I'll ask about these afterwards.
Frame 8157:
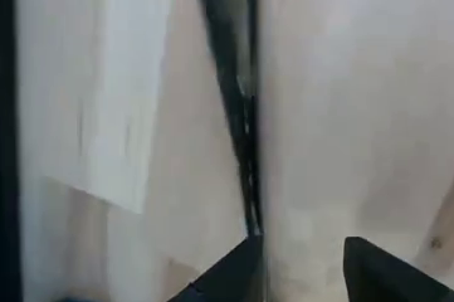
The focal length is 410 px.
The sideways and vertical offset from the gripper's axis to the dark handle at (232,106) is 0.021 meters left and 0.037 meters up.
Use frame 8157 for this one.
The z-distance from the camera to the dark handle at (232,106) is 0.115 meters.
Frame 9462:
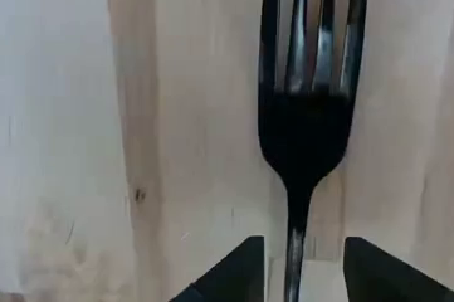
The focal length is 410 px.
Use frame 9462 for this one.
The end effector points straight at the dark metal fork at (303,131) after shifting 0.001 meters left and 0.032 meters up.
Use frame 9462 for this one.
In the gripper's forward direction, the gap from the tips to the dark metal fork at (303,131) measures 0.011 meters.
